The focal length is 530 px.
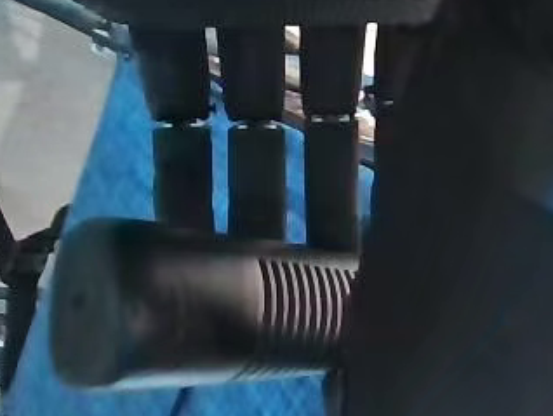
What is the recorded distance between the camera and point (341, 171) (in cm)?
13.8

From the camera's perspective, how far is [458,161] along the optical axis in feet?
0.177

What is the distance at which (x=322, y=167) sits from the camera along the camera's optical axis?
5.48 inches

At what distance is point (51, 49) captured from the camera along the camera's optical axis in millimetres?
783

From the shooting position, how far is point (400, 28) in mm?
86

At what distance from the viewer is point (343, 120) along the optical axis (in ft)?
0.447

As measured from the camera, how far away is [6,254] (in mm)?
822

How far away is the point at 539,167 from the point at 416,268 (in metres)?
0.020

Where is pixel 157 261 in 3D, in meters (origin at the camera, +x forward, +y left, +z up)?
(0.096, 0.021, -0.010)

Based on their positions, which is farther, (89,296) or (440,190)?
(89,296)

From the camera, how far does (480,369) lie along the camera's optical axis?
0.193 feet

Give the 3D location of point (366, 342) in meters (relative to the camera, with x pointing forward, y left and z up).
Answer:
(0.075, -0.013, -0.019)

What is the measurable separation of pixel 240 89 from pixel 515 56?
0.322ft

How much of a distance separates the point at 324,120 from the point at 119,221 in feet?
0.201

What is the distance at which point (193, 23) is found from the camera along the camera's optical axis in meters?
0.087

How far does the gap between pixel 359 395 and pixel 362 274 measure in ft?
0.062

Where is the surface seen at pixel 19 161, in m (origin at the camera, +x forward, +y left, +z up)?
(0.821, 0.385, 0.071)

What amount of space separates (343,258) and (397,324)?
59mm

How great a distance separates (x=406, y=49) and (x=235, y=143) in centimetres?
6.1

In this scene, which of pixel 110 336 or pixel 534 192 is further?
pixel 110 336
